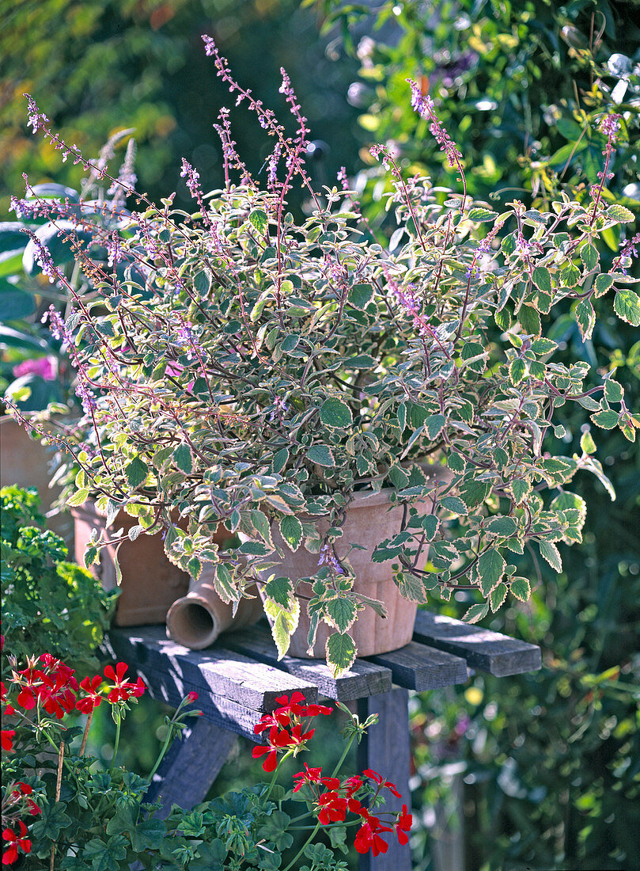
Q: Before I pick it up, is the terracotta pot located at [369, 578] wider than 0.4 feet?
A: yes
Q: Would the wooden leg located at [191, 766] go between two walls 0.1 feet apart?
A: no
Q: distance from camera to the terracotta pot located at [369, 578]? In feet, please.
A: 5.5
